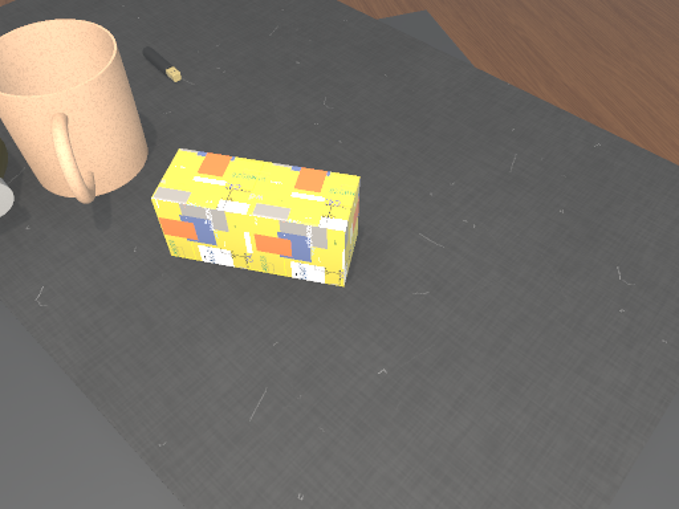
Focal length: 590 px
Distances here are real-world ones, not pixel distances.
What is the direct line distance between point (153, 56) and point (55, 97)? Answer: 18.4 centimetres.
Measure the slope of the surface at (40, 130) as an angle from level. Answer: 89°.
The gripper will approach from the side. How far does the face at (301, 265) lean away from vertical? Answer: 0°.
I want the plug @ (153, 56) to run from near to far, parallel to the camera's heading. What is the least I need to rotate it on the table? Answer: 42°.
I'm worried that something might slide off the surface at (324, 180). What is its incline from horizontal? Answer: 0°.
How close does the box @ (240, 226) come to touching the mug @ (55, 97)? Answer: 5.3 centimetres.
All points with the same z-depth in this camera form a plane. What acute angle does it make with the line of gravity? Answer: 52°.
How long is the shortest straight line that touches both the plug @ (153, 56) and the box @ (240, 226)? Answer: 15.4 centimetres.
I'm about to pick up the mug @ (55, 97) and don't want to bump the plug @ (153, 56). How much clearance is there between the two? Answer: 6.4 centimetres.
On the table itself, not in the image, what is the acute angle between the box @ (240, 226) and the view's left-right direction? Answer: 12°.
